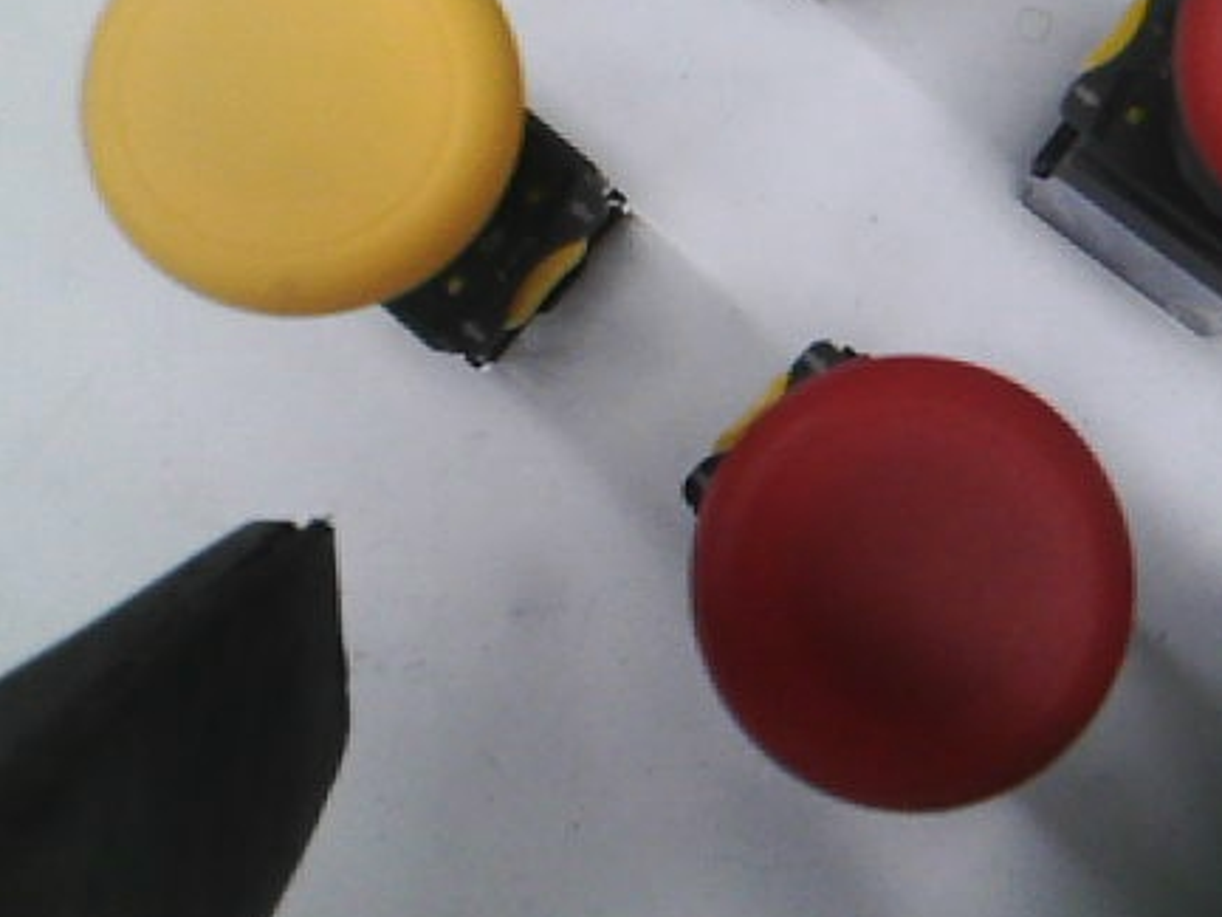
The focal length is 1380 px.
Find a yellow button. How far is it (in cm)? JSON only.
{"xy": [306, 108], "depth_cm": 12.1}
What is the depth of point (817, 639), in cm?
11.7
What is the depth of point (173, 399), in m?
0.192
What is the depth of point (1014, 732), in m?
0.117
